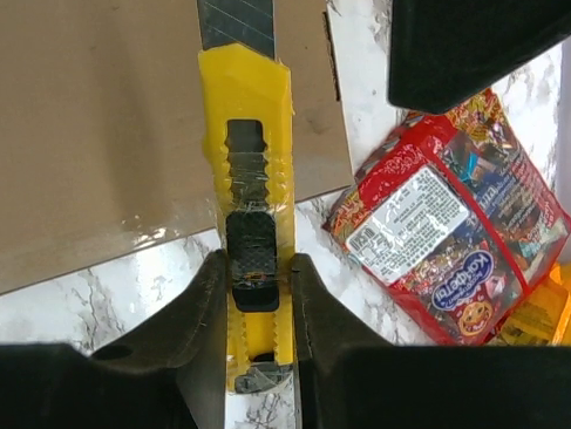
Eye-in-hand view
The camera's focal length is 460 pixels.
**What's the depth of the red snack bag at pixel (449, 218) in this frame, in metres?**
I'd estimate 0.411 m.

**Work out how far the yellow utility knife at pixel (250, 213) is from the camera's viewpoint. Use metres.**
The depth is 0.129 m.

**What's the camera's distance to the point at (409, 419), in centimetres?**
3.1 cm, roughly.

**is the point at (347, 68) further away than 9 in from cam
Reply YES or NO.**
YES

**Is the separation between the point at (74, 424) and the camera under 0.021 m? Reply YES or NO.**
NO

